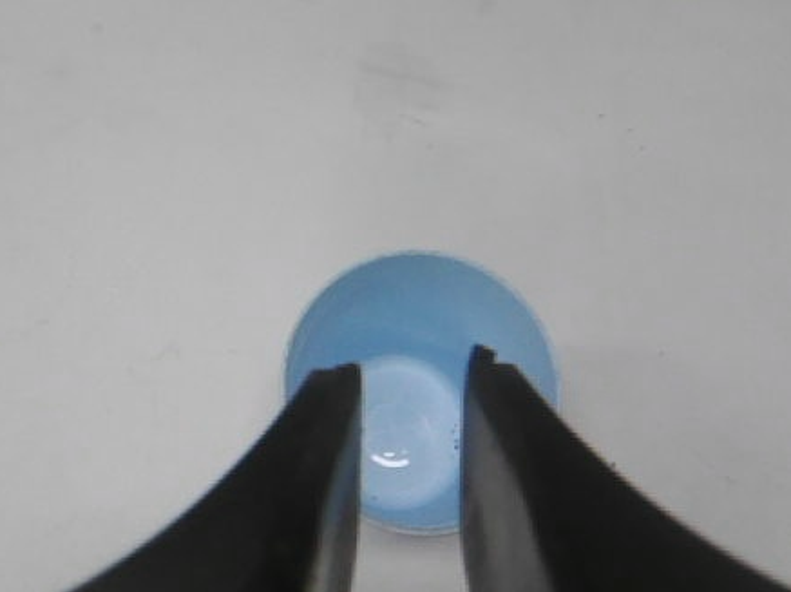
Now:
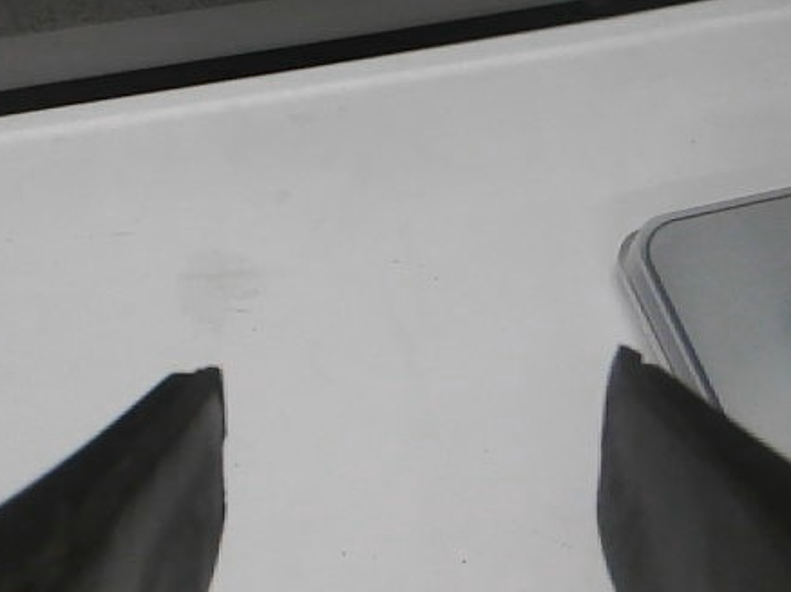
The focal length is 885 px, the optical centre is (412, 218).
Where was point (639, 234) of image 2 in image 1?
out of view
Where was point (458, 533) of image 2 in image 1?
[617, 437]
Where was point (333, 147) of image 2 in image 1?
out of view
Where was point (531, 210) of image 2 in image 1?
[767, 103]
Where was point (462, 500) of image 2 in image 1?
[627, 403]
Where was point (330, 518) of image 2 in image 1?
hidden
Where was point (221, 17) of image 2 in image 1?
out of view
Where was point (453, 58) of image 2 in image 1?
out of view
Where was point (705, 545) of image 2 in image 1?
on the gripper
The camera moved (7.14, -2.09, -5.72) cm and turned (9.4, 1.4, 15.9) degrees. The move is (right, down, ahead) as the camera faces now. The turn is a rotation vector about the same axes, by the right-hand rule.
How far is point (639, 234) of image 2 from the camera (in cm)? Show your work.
Same point in image 1: out of view, so can't triangulate
Depth ≈ 39.9 cm
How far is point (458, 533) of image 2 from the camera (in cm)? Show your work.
Same point in image 1: (617, 437)
Lens distortion: small
Without the rotation = (617, 437) rotated by (-9.4, -1.4, -15.9) degrees = (679, 529)
Parallax in x = 679 - 458 = 221 px
Pixels from centre = 679 - 412 = 267 px
Depth = (focal length · move right - pixels from centre · move ahead) / parallax = (885 · 7.14 - 267 · (-5.72)) / 221 = (6318.9 - (-1527.24)) / 221 = 7846.14 / 221 = 35.5 cm
